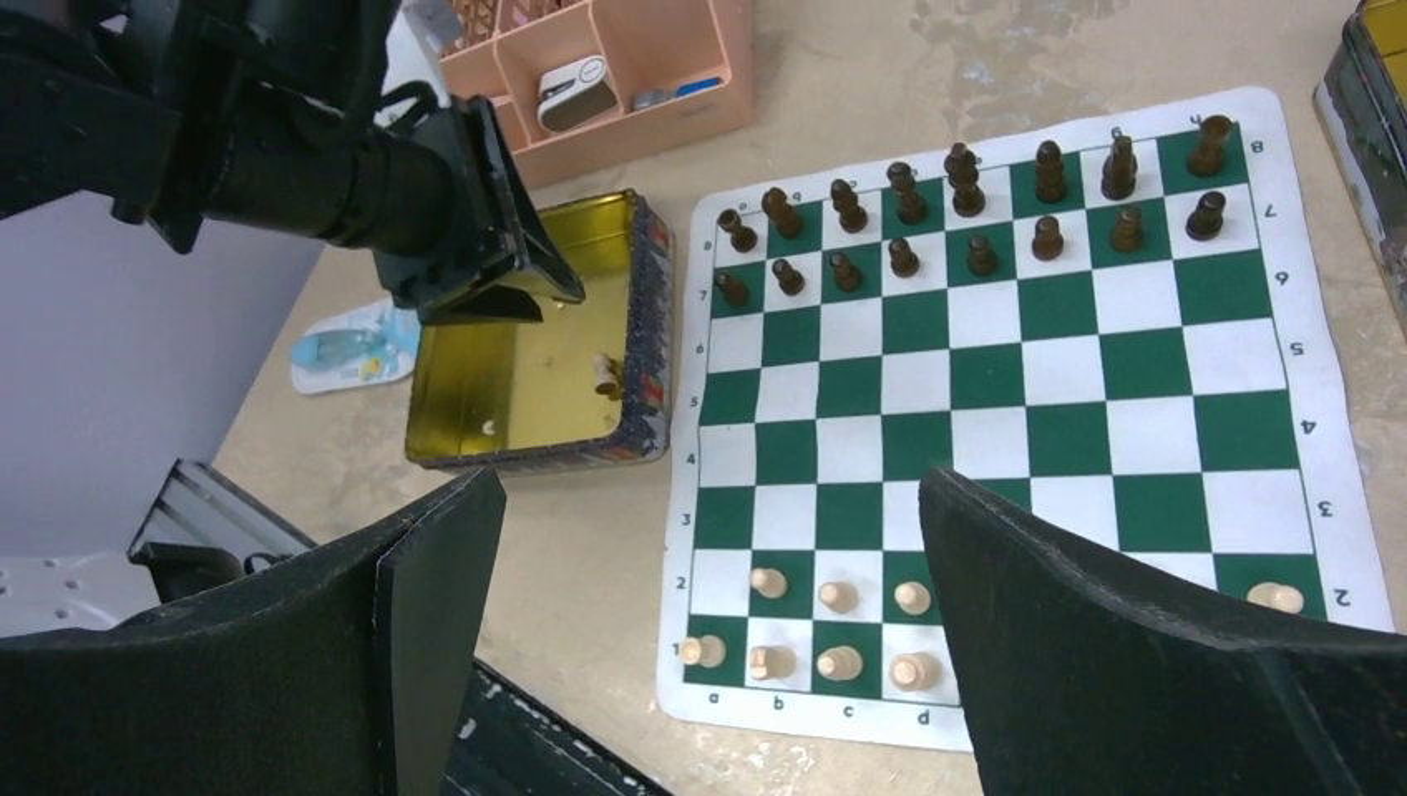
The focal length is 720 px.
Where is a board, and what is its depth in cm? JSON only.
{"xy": [996, 415], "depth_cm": 37.4}
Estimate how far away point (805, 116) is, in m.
0.48
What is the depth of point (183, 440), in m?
0.66
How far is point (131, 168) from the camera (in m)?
0.24
